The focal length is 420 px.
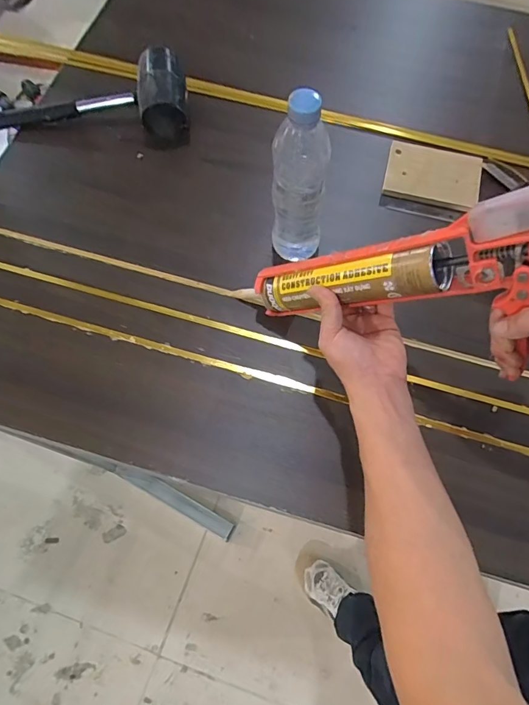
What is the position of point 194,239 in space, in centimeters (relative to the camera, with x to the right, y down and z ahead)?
(-9.6, -15.3, 60.2)

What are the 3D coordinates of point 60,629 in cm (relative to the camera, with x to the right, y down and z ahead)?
(-56.2, 76.7, 114.9)

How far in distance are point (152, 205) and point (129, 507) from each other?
972mm

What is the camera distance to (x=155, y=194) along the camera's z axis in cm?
64.3

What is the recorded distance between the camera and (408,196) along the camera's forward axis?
63.2 centimetres

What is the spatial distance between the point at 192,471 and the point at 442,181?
547mm

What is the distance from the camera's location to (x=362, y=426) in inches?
15.53

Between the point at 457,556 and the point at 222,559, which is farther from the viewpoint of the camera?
the point at 222,559

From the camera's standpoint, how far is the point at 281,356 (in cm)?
53.9

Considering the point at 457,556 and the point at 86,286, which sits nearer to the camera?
the point at 457,556

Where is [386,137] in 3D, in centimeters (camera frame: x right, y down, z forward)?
(19.2, -33.4, 68.2)

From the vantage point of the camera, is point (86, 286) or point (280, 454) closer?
point (280, 454)

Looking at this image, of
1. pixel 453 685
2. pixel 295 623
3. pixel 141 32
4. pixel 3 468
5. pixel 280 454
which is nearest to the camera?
pixel 453 685

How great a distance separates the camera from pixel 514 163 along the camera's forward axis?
0.66m

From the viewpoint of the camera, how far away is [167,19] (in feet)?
2.69

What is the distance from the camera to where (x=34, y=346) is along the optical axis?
551mm

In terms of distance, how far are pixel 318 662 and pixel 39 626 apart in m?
0.78

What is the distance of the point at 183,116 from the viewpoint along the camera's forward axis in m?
0.65

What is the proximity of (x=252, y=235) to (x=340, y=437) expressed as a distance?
306mm

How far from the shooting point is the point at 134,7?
0.82 metres

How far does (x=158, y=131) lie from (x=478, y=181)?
48.1 cm

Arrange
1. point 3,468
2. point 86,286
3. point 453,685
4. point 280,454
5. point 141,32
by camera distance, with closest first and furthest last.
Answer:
point 453,685 → point 280,454 → point 86,286 → point 141,32 → point 3,468

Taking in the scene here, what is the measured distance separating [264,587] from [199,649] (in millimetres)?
234
